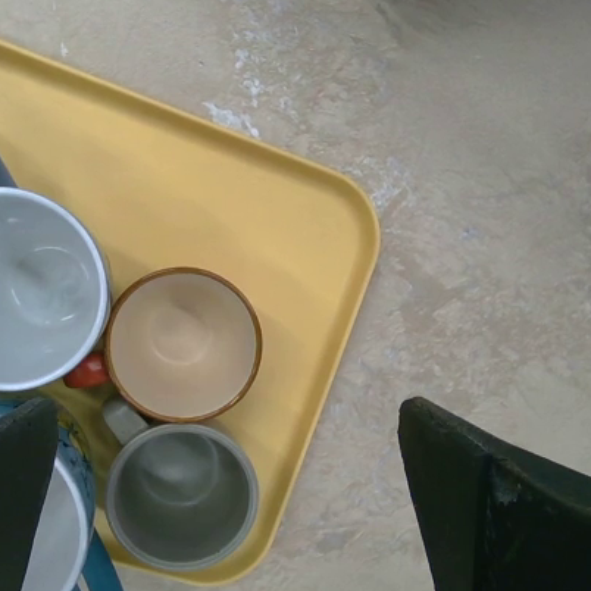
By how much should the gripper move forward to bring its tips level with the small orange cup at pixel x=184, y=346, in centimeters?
About 9.8 centimeters

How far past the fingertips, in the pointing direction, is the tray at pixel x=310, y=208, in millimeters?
About 154 millimeters

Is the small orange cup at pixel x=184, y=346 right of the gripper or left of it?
Left

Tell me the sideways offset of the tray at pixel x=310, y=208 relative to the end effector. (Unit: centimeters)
4.1 centimeters right

